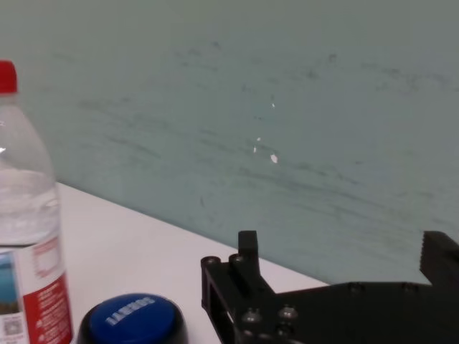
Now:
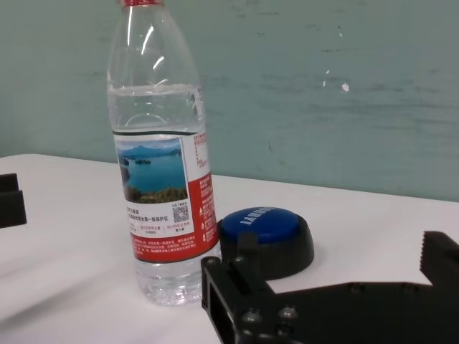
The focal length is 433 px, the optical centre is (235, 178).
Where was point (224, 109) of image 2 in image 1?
[162, 153]
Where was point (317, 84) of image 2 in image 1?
[248, 149]
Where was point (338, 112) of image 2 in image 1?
[266, 182]
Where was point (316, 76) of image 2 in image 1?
[248, 140]
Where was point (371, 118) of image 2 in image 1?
[295, 195]
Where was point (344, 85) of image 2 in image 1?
[273, 156]
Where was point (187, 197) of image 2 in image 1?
[21, 310]
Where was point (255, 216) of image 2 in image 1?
[125, 312]
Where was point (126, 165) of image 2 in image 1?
out of view
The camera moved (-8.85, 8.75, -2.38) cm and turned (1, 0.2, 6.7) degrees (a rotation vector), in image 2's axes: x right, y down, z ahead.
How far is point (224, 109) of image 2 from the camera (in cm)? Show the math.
In image 1: (162, 153)
Lens distortion: small
Without the rotation = (162, 153) rotated by (-1, -0.2, -6.7) degrees = (159, 169)
Parallax in x = 159 - 224 = -65 px
Pixels from centre = 159 - 235 = -76 px
Depth = (focal length × move right - pixels from centre × move ahead) / parallax = (433 × (-8.85) - (-76) × (-2.38)) / (-65) = (-3832.05 - 180.88) / (-65) = -4012.93 / (-65) = 61.7 cm
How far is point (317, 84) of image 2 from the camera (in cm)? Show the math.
In image 1: (248, 149)
Lens distortion: small
Without the rotation = (248, 149) rotated by (-1, -0.2, -6.7) degrees = (243, 155)
Parallax in x = 243 - 317 = -74 px
Pixels from centre = 243 - 235 = 8 px
Depth = (focal length × move right - pixels from centre × move ahead) / parallax = (433 × (-8.85) - 8 × (-2.38)) / (-74) = (-3832.05 - (-19.04)) / (-74) = -3813.01 / (-74) = 51.5 cm
